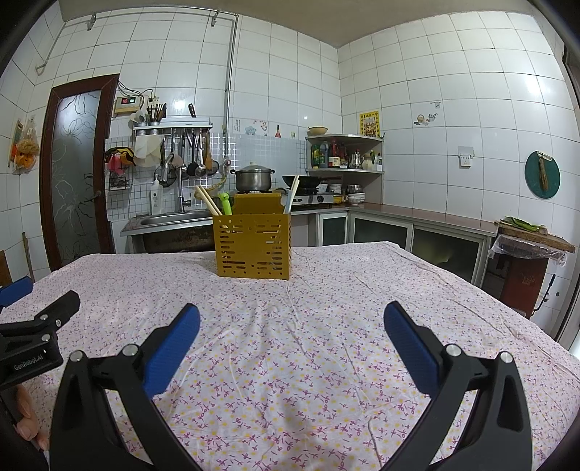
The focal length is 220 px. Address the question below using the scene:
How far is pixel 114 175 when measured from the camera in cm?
106.3

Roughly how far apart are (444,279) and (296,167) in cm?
186.7

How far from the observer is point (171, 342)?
73 mm

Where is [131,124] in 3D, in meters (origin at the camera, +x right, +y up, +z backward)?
(-1.145, 0.826, -1.151)

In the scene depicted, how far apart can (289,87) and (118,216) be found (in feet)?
6.17

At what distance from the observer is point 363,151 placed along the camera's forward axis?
6.721 feet

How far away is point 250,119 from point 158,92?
82.2 cm

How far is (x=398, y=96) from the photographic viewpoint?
64.40 inches

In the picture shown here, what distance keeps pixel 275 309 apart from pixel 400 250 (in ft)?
1.43

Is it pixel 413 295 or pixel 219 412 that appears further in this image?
pixel 413 295

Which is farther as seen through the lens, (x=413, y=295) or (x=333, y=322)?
(x=413, y=295)

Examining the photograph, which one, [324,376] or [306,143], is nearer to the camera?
[324,376]

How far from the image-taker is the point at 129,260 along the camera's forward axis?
0.52 m

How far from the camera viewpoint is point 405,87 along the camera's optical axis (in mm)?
1538

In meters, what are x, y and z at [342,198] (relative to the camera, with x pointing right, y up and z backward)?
(0.456, 0.357, -1.920)

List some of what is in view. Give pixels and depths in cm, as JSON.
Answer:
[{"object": "caddy", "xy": [253, 246], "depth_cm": 43.6}]

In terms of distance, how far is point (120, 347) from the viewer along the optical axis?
20.1cm

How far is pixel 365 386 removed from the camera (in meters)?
0.17
